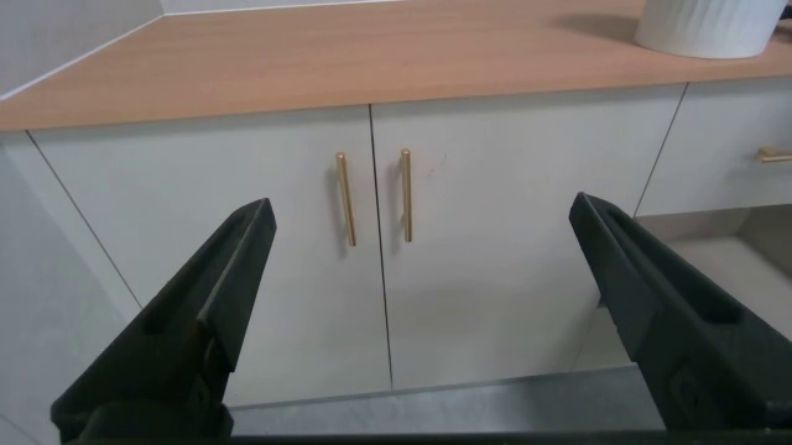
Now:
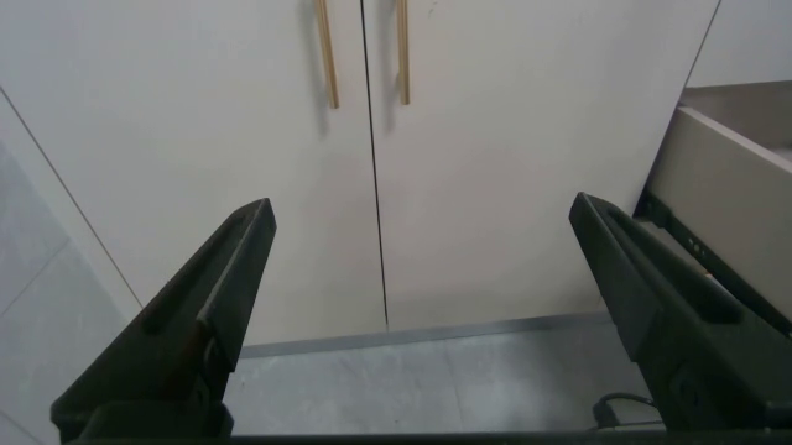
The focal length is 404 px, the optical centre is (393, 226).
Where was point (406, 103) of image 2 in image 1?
[409, 240]
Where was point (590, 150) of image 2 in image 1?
[561, 258]
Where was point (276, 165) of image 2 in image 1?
[303, 278]
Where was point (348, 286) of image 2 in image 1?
[359, 357]
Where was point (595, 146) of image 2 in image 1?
[565, 255]
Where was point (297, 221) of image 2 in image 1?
[318, 315]
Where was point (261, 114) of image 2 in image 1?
[293, 246]
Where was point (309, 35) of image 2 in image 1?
[333, 195]
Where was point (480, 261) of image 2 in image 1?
[471, 336]
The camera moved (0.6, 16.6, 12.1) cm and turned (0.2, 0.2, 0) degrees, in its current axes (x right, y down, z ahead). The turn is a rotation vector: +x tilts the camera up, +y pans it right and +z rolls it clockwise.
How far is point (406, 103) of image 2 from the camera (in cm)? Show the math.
Same point in image 1: (409, 240)
Lens distortion: small
Corrected for the turn = (409, 240) rotated by (-0.2, -0.2, 0) degrees = (408, 241)
Parallax in y = 241 - 103 = 138 px
Pixels from centre = 241 - 226 = 15 px
Depth = (focal length · move down - pixels from centre · move ahead) / parallax = (404 · 16.6 - 15 · 12.1) / 138 = (6706.4 - 181.5) / 138 = 6524.9 / 138 = 47.3 cm
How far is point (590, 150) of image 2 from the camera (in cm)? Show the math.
Same point in image 1: (561, 258)
Lens distortion: small
Corrected for the turn = (561, 258) rotated by (-0.2, -0.2, 0) degrees = (559, 259)
Parallax in y = 259 - 150 = 109 px
Pixels from centre = 259 - 226 = 33 px
Depth = (focal length · move down - pixels from centre · move ahead) / parallax = (404 · 16.6 - 33 · 12.1) / 109 = (6706.4 - 399.3) / 109 = 6307.1 / 109 = 57.9 cm
